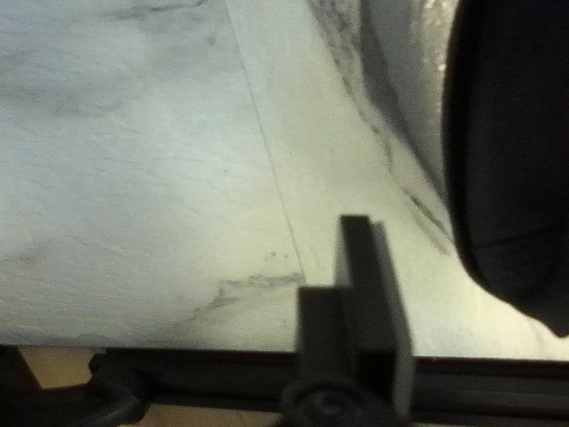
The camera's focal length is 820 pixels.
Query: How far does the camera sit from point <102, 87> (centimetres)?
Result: 25.2 centimetres.
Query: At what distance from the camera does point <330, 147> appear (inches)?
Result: 9.7 inches.
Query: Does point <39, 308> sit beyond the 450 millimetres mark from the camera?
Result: Nope.
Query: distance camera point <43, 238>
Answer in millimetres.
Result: 302 millimetres.
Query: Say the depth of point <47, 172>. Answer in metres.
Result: 0.280 metres.
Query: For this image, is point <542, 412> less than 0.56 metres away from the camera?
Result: Yep.
